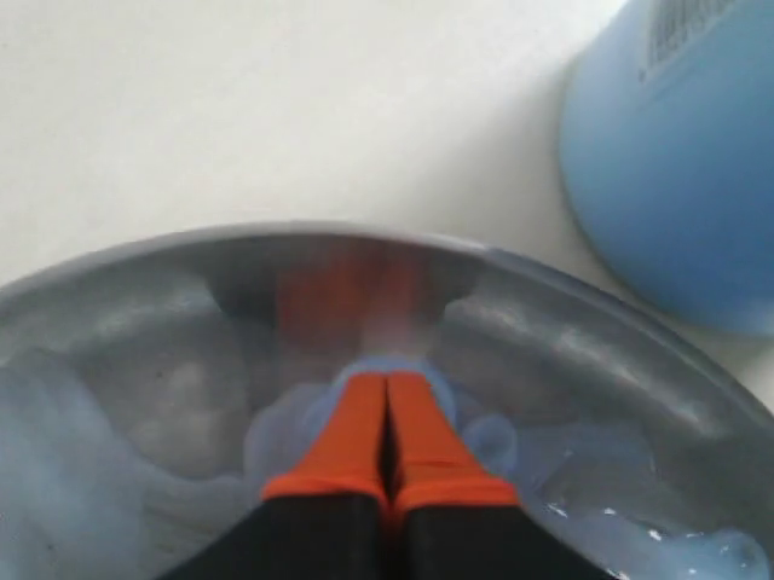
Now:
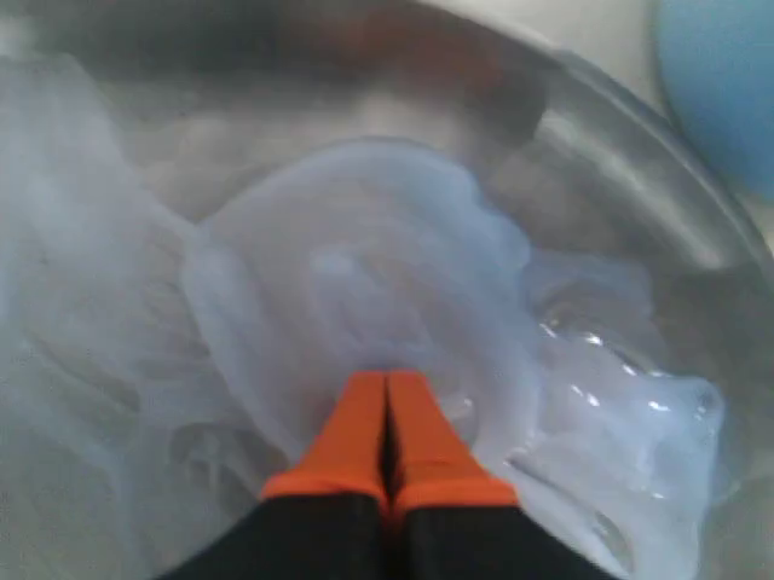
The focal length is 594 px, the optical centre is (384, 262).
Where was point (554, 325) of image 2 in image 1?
[563, 504]
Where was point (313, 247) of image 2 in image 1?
hidden
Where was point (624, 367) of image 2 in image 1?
[649, 533]
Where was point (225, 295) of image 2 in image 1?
hidden
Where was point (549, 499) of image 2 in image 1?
out of view
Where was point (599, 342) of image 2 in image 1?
[614, 512]
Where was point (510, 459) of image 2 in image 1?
out of view
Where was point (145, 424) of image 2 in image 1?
out of view
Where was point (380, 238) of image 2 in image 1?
hidden
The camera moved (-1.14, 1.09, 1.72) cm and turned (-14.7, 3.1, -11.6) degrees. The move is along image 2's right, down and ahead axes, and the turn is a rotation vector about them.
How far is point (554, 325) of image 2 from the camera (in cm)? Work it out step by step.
In image 1: (563, 504)
Lens distortion: small
With the camera's turn undone = (563, 504) rotated by (14.7, -3.1, 11.6) degrees = (484, 364)
Parallax in x = 484 - 554 = -70 px
Pixels from centre = 484 - 384 = 100 px
Depth = (focal length * move right - pixels from centre * move ahead) / parallax = (594 * (-1.14) - 100 * 1.72) / (-70) = (-677.16 - 172) / (-70) = -849.16 / (-70) = 12.1 cm
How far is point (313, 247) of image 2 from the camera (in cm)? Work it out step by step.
In image 1: hidden, so can't triangulate
Depth by eye ≈ 12.0 cm
